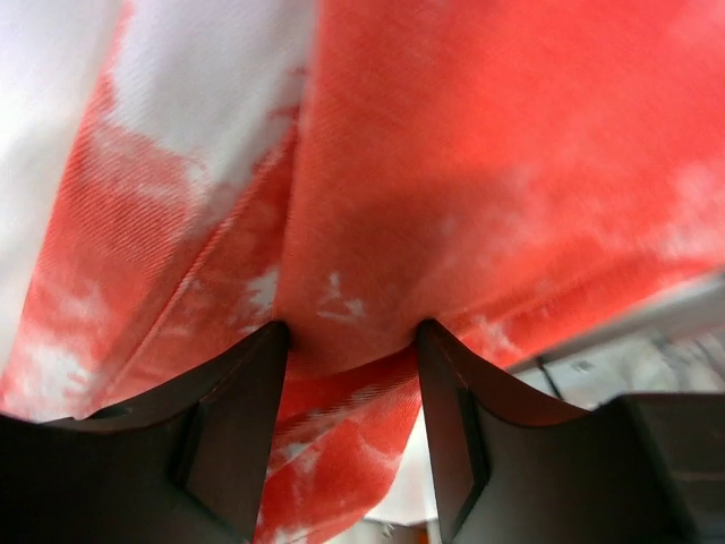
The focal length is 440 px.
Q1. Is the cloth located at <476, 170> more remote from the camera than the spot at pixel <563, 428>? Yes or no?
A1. Yes.

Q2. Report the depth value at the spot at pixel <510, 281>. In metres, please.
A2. 0.131 m or so.

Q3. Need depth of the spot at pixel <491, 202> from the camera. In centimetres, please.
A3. Looks like 11.4 cm.

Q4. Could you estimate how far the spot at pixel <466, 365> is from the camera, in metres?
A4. I'd say 0.098 m.

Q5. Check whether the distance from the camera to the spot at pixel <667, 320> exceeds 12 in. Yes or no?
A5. No.

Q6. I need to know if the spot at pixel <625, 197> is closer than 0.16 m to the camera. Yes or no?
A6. Yes.

